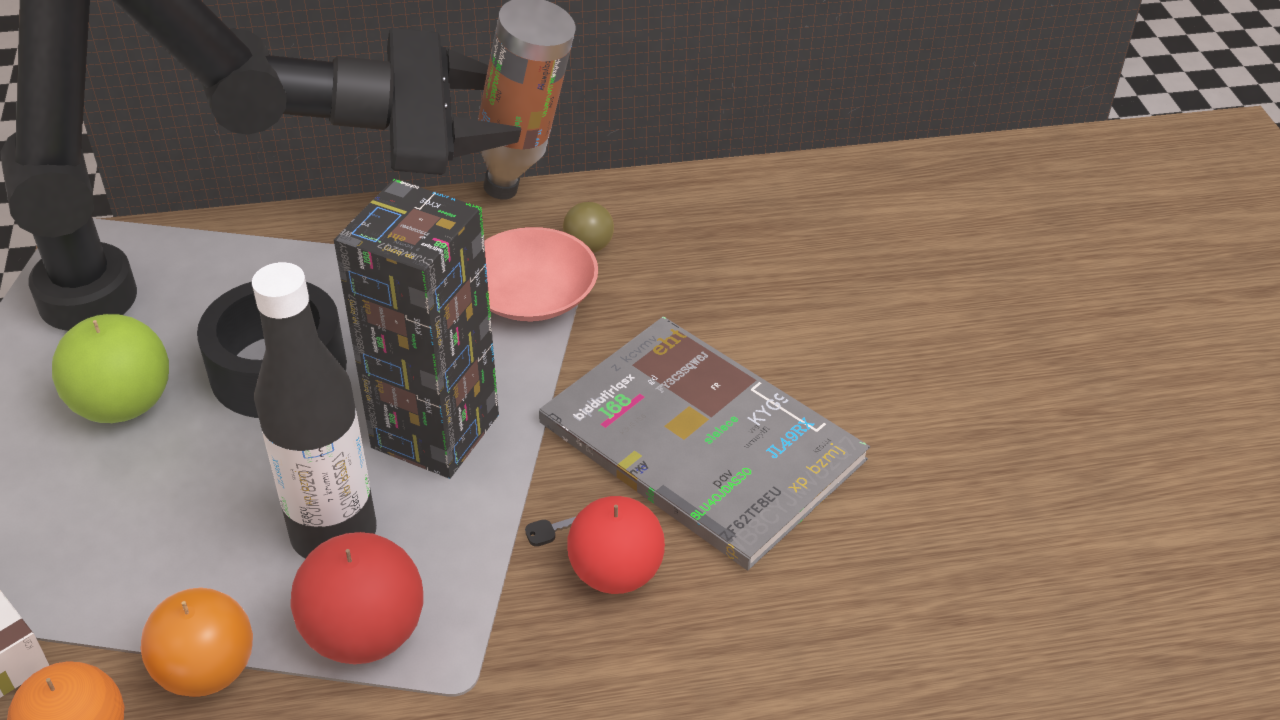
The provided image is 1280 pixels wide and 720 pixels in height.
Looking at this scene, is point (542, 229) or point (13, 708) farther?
point (542, 229)

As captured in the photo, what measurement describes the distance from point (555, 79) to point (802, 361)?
29.8 cm

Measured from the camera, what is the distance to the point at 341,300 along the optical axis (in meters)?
1.175

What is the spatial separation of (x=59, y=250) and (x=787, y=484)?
575 millimetres

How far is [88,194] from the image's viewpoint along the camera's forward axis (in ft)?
3.510

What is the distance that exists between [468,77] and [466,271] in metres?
0.316

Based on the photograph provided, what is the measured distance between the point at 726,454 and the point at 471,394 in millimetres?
187

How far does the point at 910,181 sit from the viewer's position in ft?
4.260

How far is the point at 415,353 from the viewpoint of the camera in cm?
96.2

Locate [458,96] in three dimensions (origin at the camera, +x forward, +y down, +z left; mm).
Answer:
(1548, -280, 193)

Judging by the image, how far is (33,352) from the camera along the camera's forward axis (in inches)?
44.46

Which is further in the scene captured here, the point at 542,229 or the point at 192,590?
the point at 542,229

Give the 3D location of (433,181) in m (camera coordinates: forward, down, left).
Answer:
(1.620, -0.198, 0.230)

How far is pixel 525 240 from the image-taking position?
120.1 centimetres

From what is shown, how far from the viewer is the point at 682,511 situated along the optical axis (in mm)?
1007

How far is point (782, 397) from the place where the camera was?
108.4 centimetres

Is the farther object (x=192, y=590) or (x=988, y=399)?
(x=988, y=399)
